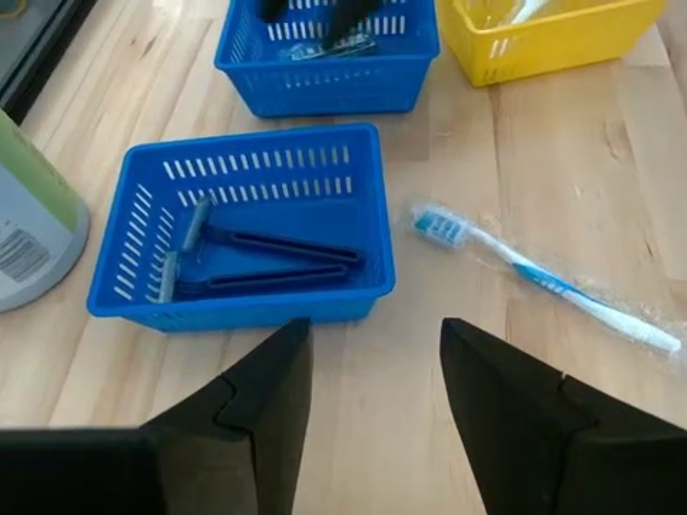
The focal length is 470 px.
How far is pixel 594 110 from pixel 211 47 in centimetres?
32.4

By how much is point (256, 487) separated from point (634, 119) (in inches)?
14.82

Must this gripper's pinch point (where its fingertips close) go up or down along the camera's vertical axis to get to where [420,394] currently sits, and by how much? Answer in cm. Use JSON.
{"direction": "down", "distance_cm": 5.3}

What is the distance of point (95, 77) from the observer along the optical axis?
409mm

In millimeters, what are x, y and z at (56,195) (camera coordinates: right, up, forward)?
(-181, 39, 288)

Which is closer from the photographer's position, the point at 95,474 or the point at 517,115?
the point at 95,474

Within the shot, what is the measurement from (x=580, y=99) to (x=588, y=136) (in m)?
0.039

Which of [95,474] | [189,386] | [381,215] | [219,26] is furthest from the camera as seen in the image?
[219,26]

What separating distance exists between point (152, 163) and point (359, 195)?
0.131 meters

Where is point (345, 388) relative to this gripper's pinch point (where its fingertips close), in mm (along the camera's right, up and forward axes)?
(-8, -51, 143)

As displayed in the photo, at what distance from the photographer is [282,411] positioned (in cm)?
7.6

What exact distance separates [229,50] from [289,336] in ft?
0.960

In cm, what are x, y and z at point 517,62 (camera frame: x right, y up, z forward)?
(12.9, 14.5, 34.4)

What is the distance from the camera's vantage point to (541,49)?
1.104 feet

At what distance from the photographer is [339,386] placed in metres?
0.253

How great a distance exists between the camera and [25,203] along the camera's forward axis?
260 mm

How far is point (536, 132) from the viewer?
33.7 cm

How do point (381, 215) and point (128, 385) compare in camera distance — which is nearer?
point (381, 215)

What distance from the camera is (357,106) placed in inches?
13.64

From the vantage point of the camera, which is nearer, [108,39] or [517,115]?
[517,115]

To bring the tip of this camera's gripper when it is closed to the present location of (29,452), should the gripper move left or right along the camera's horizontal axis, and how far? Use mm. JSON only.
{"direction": "left", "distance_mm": 32}

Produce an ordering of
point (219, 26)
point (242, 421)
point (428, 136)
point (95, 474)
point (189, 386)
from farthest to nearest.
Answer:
point (219, 26), point (428, 136), point (189, 386), point (242, 421), point (95, 474)

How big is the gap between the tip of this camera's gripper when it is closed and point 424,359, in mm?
157

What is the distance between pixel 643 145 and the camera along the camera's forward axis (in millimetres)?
323

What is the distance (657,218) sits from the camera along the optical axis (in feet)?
0.961

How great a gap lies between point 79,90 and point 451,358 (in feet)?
1.413

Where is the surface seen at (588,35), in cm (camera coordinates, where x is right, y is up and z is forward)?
(17.6, 16.0, 33.4)
